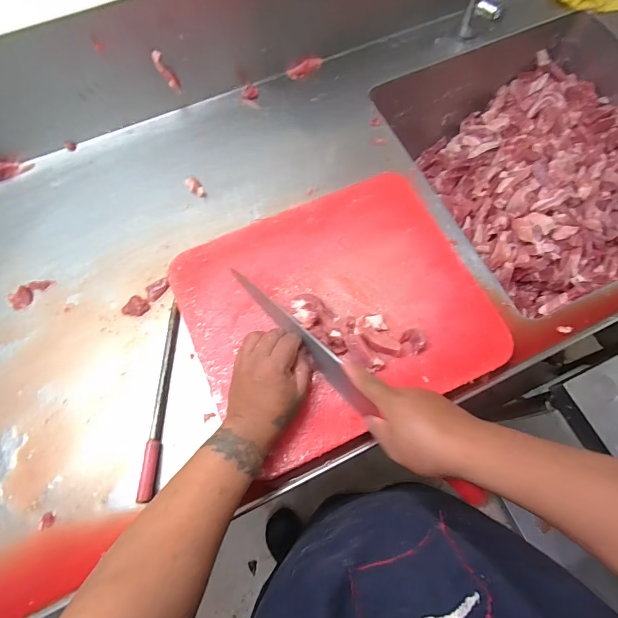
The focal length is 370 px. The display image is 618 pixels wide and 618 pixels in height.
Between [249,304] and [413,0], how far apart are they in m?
0.688

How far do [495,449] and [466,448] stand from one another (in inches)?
1.02

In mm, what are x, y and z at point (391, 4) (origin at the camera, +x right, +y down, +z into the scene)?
(160, -580, 732)

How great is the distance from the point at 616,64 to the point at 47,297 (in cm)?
113.7

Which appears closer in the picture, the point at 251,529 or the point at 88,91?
the point at 88,91

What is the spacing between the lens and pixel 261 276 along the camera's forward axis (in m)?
0.536

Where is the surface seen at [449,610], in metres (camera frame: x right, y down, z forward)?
(0.090, 0.193, 0.220)

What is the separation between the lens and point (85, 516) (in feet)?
1.495

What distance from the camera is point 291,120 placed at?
0.684 meters

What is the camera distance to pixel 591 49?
2.552 ft

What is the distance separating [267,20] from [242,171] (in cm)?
25.6

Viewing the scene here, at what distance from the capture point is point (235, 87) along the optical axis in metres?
0.697

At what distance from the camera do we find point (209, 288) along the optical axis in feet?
1.743

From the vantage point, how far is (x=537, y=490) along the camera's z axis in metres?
0.281

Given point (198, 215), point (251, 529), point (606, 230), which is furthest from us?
point (251, 529)

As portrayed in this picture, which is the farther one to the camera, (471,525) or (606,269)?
(606,269)

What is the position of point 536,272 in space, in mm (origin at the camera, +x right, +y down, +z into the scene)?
(433, -68, 684)

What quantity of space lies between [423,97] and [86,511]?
0.932 meters

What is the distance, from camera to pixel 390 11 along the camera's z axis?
739 millimetres

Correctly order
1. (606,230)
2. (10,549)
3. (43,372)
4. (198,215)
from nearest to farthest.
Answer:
(10,549)
(43,372)
(198,215)
(606,230)

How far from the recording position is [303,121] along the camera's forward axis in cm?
68.1

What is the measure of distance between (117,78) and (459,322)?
2.133 ft

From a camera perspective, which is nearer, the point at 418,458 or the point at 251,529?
the point at 418,458
